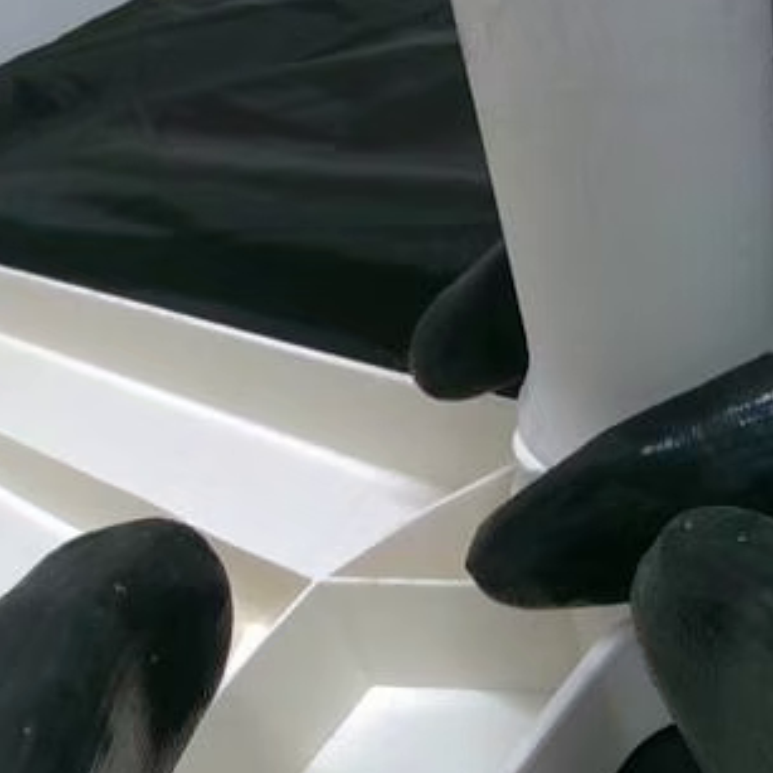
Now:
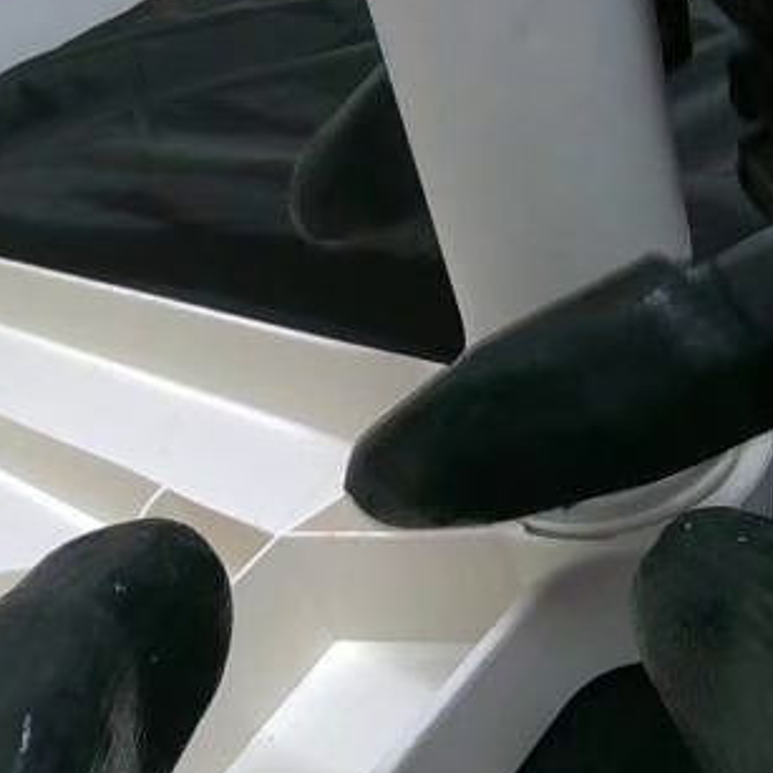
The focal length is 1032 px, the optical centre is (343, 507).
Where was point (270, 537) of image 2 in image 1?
[308, 582]
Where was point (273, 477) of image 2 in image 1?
[303, 507]
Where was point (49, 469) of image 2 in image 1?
[61, 494]
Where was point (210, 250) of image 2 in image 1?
[223, 260]
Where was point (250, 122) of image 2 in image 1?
[260, 124]
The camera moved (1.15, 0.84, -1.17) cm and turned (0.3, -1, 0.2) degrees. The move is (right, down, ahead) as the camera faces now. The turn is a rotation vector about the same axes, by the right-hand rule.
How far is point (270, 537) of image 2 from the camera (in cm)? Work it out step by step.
Match in image 1: (308, 582)
Lens distortion: small
Without the rotation = (308, 582) rotated by (-0.3, 1, -0.2) degrees = (326, 587)
Disparity in x = 326 - 270 = 56 px
Pixels from centre = 326 - 343 = -17 px
Depth = (focal length × move right - pixels from centre × move ahead) / disparity = (1032 × 1.15 - (-17) × (-1.17)) / 56 = (1186.8 - 19.89) / 56 = 1166.91 / 56 = 20.8 cm
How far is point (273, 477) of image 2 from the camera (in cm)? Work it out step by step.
Match in image 1: (303, 507)
Lens distortion: small
Without the rotation = (303, 507) rotated by (-0.3, 1, -0.2) degrees = (321, 513)
Disparity in x = 321 - 273 = 48 px
Pixels from centre = 321 - 343 = -22 px
Depth = (focal length × move right - pixels from centre × move ahead) / disparity = (1032 × 1.15 - (-22) × (-1.17)) / 48 = (1186.8 - 25.74) / 48 = 1161.06 / 48 = 24.2 cm
